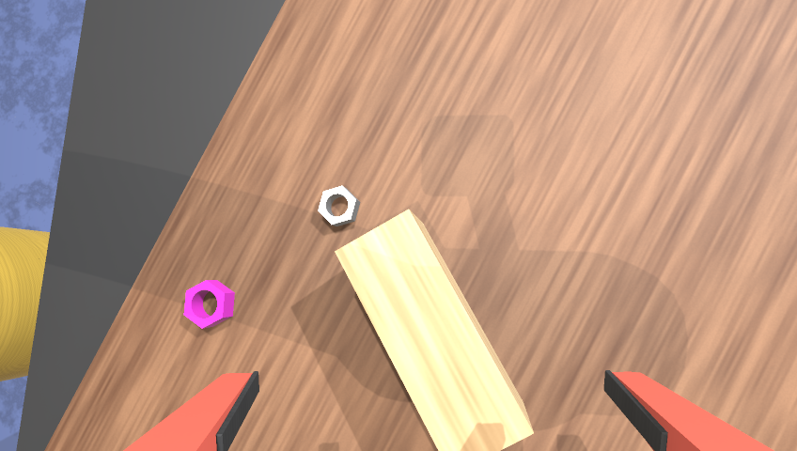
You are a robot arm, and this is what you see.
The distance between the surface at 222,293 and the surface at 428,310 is 104 mm.
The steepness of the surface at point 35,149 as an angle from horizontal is 0 deg.
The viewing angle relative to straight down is 11 deg.
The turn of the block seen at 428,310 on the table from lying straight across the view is 61 deg.
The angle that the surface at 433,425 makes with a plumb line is 90 deg.
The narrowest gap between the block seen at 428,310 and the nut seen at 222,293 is 64 mm.
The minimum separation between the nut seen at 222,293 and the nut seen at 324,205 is 57 mm.
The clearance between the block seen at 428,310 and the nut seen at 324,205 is 16 mm.
